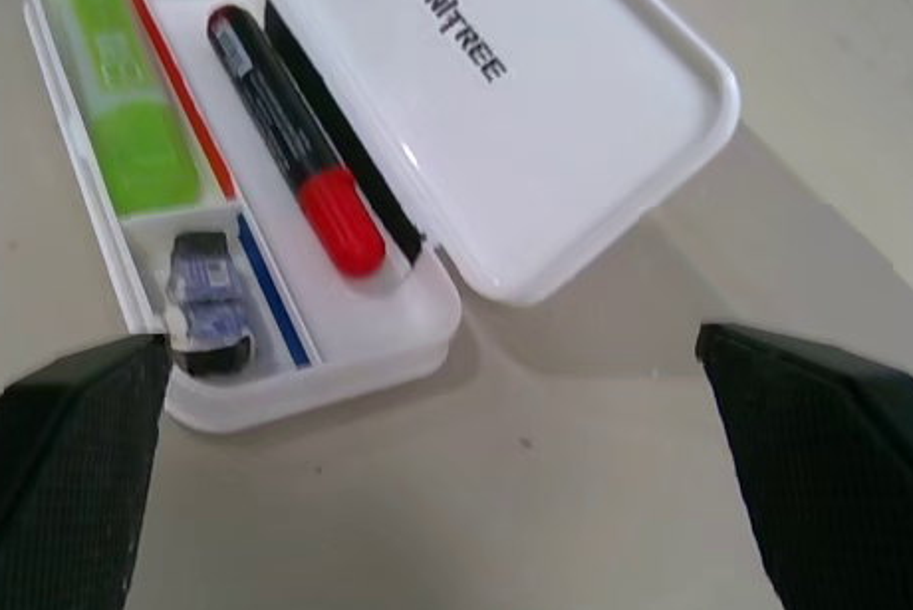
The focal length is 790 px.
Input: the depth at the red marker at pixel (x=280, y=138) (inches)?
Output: ~10.1 in
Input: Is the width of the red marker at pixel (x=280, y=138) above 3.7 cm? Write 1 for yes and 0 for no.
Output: 0
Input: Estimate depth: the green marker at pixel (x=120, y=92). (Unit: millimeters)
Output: ~252 mm
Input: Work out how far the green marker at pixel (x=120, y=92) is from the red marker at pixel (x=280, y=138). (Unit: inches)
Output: ~2.1 in
